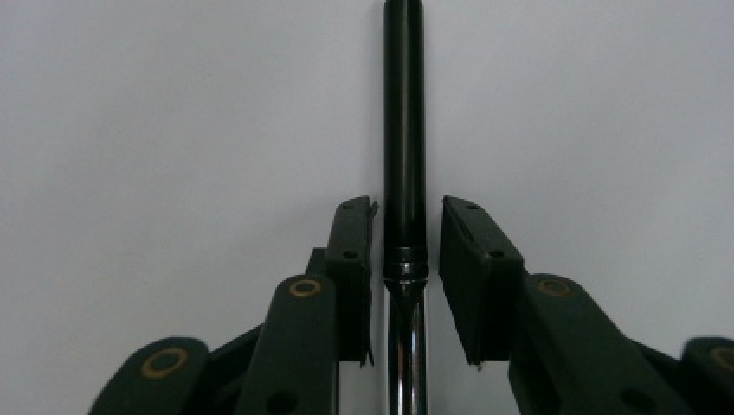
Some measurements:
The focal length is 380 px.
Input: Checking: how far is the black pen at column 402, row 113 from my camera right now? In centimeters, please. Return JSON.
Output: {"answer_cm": 9.4}
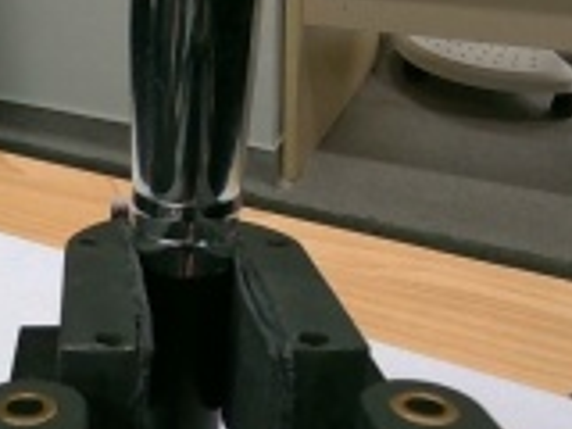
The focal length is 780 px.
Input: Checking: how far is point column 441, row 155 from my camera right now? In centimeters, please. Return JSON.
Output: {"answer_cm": 169.6}
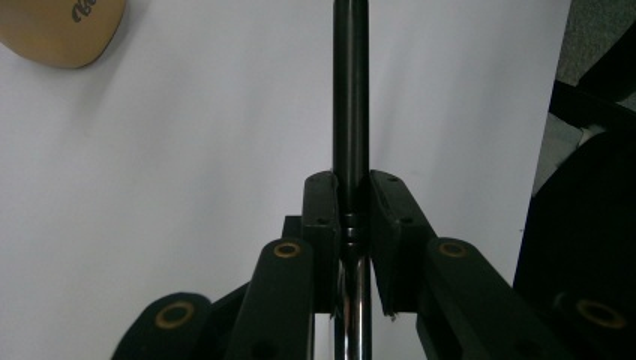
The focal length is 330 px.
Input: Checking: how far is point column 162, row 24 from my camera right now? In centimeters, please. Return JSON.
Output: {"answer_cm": 22.9}
